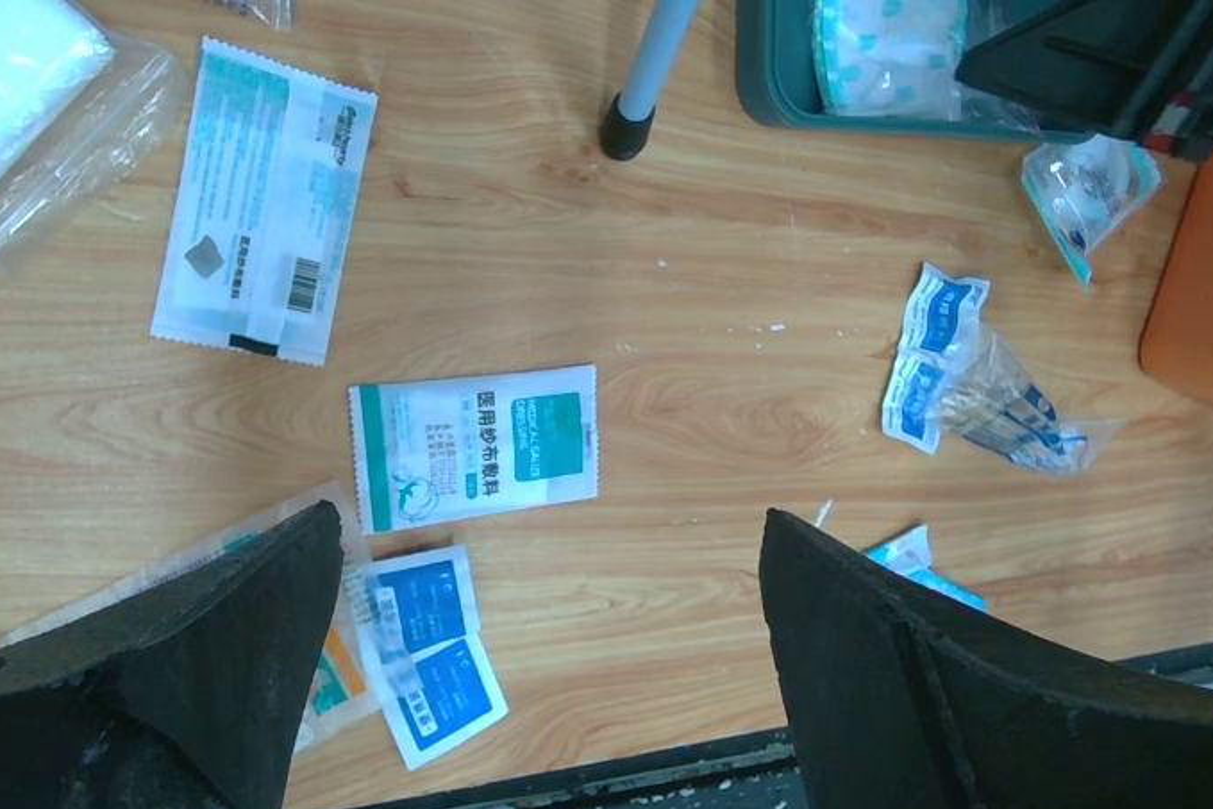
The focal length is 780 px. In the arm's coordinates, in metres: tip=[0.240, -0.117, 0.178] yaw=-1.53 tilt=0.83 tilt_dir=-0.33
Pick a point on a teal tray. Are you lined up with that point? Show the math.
Teal tray: at (774, 63)
Where the gripper would land if lowered vertically: (388, 426)
Gap right in the image ≈ 0.158 m
Gap up in the image ≈ 0.151 m
Image right, in the arm's axes = (cos(yaw), sin(yaw)) = (cos(-1.53), sin(-1.53)) = (0.041, -0.999)
Image up, in the arm's axes = (-sin(yaw), cos(yaw)) = (0.999, 0.041)
Move = gap right × image right + gap up × image up = 0.158 × (0.041, -0.999) + 0.151 × (0.999, 0.041) = (0.157, -0.152) m
Target = tip + move = (0.240, -0.117) + (0.157, -0.152) = (0.397, -0.269) m
Length of the move = √(0.157² + (-0.152)²) = 0.219 m
Lined up (within 0.02 m)? 0.219 ≥ 0.02, so no
